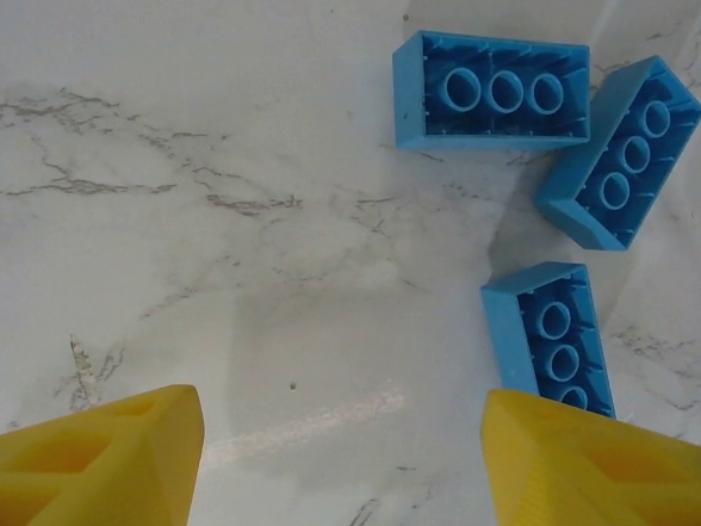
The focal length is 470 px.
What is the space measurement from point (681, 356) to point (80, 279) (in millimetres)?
246

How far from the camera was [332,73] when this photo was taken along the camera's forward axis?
0.501 ft

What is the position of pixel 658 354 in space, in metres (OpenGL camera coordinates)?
(0.137, -0.041, -0.209)

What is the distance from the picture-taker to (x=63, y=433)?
0.230ft

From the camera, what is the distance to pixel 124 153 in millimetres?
134

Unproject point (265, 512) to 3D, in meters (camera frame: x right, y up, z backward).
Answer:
(-0.029, -0.084, -0.154)

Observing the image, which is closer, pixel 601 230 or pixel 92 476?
pixel 92 476

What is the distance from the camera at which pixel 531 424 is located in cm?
7.6

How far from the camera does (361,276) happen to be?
161 mm

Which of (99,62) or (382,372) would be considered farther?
(382,372)

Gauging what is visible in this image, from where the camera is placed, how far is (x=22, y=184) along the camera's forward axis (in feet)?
0.413

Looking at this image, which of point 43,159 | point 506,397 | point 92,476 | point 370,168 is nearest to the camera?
point 92,476

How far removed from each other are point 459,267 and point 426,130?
53mm

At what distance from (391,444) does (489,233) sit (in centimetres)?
8.6

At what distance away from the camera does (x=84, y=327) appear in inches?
5.24

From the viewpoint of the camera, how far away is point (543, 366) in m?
0.162

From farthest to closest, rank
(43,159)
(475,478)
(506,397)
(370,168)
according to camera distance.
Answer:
1. (475,478)
2. (370,168)
3. (43,159)
4. (506,397)

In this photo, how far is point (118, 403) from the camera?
0.266 ft

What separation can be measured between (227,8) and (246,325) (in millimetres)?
98

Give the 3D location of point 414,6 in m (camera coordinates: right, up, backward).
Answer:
(0.022, 0.088, -0.161)

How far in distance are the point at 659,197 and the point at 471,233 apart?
95 mm

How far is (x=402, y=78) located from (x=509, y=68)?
0.122ft

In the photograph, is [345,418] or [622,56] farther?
[622,56]
